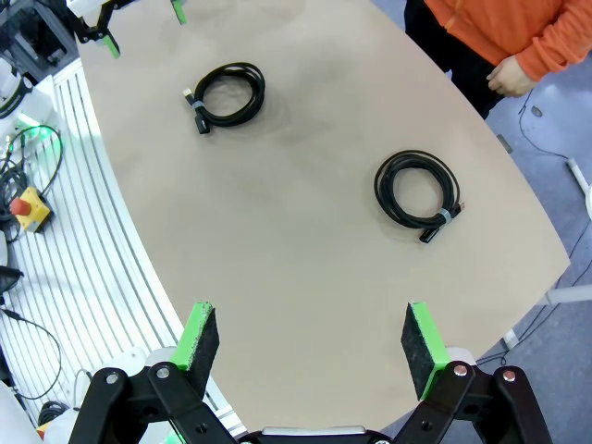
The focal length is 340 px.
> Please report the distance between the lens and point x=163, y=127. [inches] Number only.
20.4
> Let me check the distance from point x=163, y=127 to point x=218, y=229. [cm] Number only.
21.1
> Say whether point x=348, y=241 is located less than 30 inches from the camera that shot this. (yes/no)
Yes
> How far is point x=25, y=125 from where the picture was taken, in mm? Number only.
638
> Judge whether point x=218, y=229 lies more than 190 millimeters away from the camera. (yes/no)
Yes
